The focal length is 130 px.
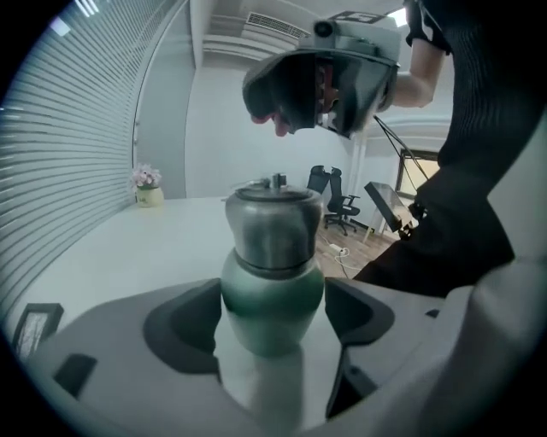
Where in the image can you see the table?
(128, 248)

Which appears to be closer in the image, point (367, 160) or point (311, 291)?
point (311, 291)

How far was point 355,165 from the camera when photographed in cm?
276.1

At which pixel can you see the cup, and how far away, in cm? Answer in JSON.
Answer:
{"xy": [272, 294], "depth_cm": 6.0}

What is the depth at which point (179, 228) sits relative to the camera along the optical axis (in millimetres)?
311

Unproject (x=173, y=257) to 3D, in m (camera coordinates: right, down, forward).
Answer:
(-0.195, 0.077, 0.208)

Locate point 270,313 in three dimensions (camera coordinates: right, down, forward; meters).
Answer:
(-0.002, 0.054, 0.062)

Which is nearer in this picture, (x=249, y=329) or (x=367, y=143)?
(x=249, y=329)

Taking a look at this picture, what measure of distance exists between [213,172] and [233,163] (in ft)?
1.009

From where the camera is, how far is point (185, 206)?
0.488 metres

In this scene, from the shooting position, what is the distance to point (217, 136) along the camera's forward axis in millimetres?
1436

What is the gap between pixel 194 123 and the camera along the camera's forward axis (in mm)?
1238

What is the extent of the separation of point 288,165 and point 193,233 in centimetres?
207.2

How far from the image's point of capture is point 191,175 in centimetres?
142.3

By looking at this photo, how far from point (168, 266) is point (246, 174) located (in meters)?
1.778

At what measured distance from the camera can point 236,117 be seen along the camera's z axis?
146.1 centimetres

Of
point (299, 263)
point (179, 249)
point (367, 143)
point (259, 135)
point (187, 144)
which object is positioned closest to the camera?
point (299, 263)

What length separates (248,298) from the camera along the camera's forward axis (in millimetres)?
62

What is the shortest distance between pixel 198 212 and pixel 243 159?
1.506 m
